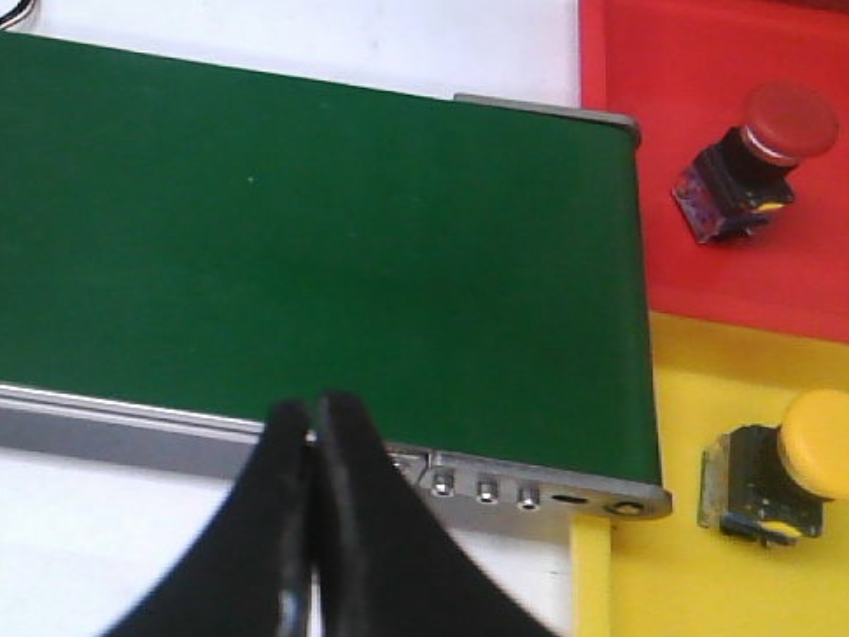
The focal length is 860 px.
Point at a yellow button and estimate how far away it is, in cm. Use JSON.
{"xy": [828, 429], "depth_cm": 28.6}
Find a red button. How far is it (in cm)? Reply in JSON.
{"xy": [793, 119], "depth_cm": 35.6}
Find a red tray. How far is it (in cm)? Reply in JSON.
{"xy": [704, 9], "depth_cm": 49.6}
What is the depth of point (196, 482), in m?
0.338
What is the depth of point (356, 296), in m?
0.308
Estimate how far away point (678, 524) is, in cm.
34.2
